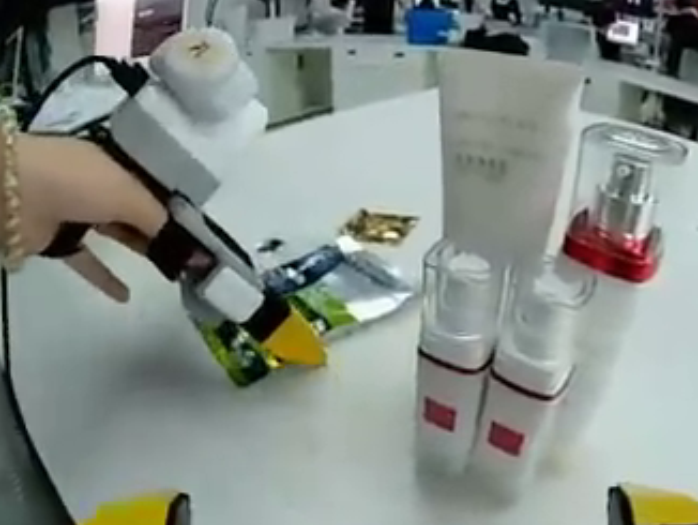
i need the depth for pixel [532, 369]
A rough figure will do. 14cm.
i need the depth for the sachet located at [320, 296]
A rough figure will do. 35cm.
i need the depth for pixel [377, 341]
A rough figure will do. 30cm.
